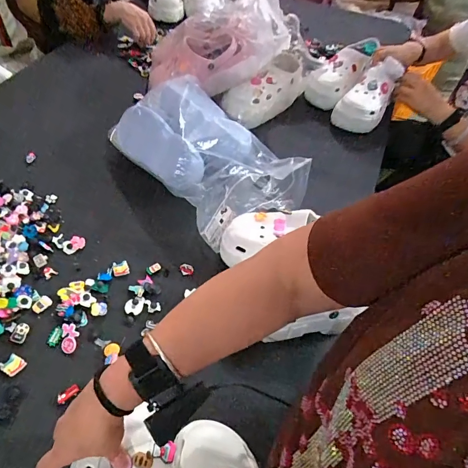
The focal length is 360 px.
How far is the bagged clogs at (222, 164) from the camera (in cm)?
78.2
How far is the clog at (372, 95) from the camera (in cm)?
94.4
